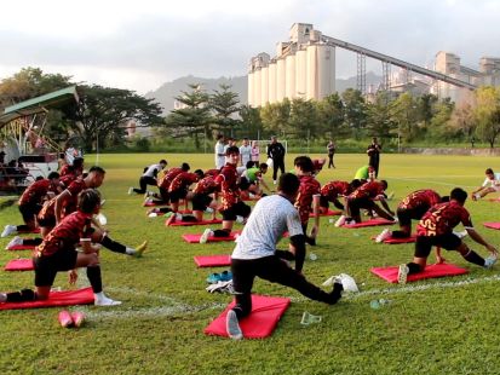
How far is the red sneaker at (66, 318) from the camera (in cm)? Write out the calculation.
Opposite edges: (65, 310), (65, 327)
True size parallel to the image plane ~ 17.4 cm
Size in pixels = 327 - 310 = 17 px
Focal length ~ 520 px
Distance from the camera = focal length * true size / size in pixels = 520 * 17.4 / 17 = 532.2 cm
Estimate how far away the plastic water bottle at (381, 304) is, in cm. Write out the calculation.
Opposite edges: (369, 305), (390, 302)
True size parallel to the image plane ~ 23.0 cm
Size in pixels = sqrt((390 - 369)**2 + (305 - 302)**2) = 21 px
Distance from the camera = focal length * true size / size in pixels = 520 * 23.0 / 21 = 569.5 cm
